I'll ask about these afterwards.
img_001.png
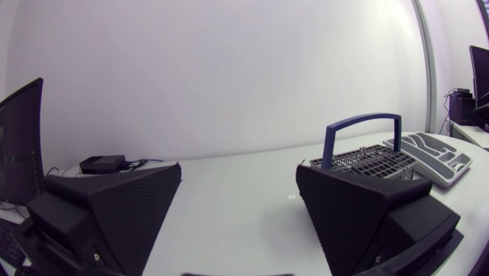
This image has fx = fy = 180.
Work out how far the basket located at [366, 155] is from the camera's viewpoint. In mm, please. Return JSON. {"estimate_mm": 342}
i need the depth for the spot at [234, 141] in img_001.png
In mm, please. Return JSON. {"estimate_mm": 809}
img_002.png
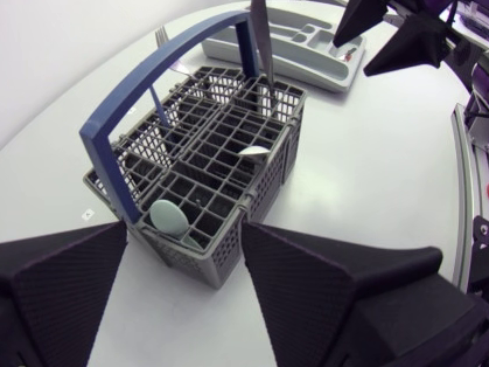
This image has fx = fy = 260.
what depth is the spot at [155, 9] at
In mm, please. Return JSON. {"estimate_mm": 704}
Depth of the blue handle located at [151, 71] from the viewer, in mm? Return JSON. {"estimate_mm": 148}
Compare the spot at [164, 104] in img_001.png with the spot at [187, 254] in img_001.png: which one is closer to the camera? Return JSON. {"estimate": "spot at [187, 254] in img_001.png"}
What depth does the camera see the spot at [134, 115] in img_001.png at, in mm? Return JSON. {"estimate_mm": 739}
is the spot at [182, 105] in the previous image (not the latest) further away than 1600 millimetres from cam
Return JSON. {"estimate": false}
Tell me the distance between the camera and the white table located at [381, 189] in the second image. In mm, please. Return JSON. {"estimate_mm": 346}
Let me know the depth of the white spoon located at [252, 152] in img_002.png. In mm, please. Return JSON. {"estimate_mm": 225}
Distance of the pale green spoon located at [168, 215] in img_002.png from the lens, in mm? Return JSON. {"estimate_mm": 174}
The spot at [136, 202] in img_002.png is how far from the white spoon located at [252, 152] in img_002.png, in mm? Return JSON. {"estimate_mm": 105}
